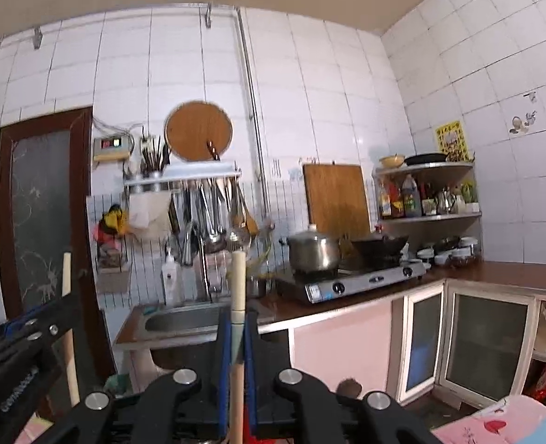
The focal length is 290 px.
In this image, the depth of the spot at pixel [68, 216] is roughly 1.22 m.
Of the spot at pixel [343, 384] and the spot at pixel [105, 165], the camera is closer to the spot at pixel [343, 384].
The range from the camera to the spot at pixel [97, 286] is 1.24 m.
